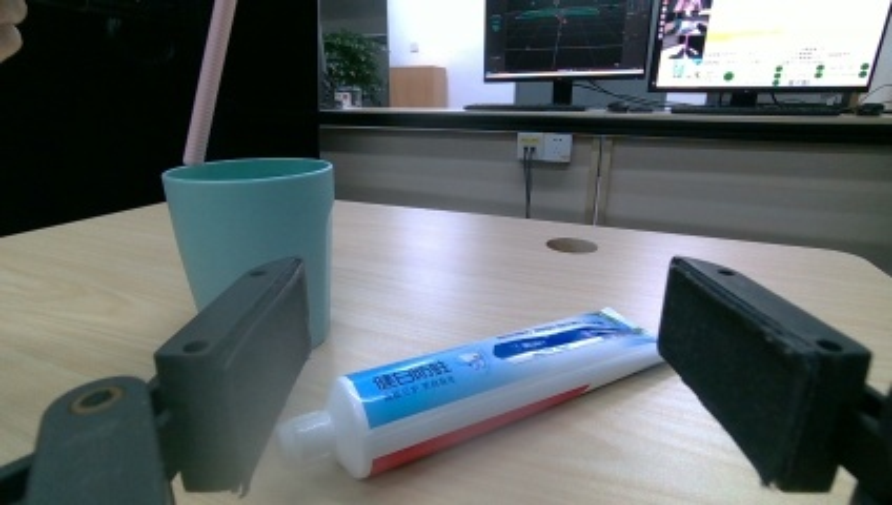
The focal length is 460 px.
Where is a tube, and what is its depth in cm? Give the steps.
Position in the image: (407, 407)
Edges: (452, 348), (480, 432)
Span in the image = √((480 − 452)² + (432 − 348)²) = 89 px
Real span ≈ 3.5 cm
Distance from the camera = focal length × real span / span in the image = 460 × 3.5 / 89 = 18.1 cm
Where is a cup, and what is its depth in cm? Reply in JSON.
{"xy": [249, 205], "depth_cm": 21.0}
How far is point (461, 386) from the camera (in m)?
0.181
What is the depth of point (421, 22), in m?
2.759
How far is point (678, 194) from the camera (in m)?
1.358
